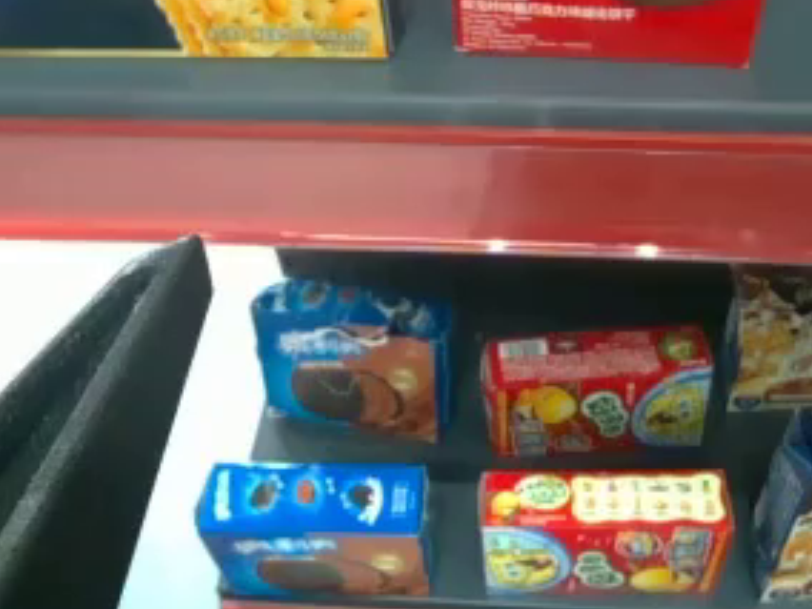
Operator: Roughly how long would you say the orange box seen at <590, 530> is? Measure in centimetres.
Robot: Looks like 14.1 centimeters.
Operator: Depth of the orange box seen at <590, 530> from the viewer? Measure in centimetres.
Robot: Depth: 53.4 centimeters.
